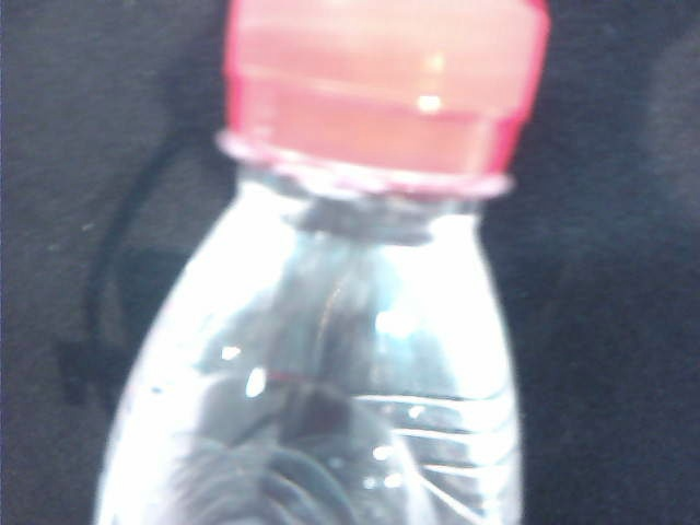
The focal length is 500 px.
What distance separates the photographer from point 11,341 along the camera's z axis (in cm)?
12.8

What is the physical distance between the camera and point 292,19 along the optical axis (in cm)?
8.6

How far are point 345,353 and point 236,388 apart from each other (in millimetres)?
24

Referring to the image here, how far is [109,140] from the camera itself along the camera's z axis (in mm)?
105

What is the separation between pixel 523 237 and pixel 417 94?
0.105 feet

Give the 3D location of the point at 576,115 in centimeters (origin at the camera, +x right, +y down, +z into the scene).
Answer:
(3.7, -2.5, 8.4)

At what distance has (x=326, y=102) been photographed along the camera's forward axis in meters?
0.087

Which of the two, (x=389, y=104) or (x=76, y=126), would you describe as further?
(x=76, y=126)

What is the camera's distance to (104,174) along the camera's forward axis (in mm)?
108

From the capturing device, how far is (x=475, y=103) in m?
0.084

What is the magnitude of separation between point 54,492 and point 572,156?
161 mm

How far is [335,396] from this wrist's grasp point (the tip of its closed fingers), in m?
0.014

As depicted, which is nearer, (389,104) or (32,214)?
(389,104)

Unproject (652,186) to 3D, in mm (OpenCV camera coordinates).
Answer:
(50, -13, 85)

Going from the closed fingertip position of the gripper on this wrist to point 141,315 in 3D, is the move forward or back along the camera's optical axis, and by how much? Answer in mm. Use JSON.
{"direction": "forward", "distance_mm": 22}

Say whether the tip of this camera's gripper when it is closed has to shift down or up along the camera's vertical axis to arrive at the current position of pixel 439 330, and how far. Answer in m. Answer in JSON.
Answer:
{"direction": "up", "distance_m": 0.023}

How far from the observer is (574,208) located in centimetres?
8.9

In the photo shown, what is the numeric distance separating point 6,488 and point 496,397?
0.479 ft

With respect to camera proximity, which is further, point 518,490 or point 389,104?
point 518,490

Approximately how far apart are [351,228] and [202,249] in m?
0.033

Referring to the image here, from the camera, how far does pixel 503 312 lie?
97 mm

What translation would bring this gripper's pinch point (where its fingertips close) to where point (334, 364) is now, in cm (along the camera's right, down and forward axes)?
(0.4, -1.5, 0.8)

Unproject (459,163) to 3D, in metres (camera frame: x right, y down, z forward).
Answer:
(0.019, -0.018, 0.090)

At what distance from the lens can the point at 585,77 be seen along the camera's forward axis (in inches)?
3.24

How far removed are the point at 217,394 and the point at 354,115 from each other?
0.063 m
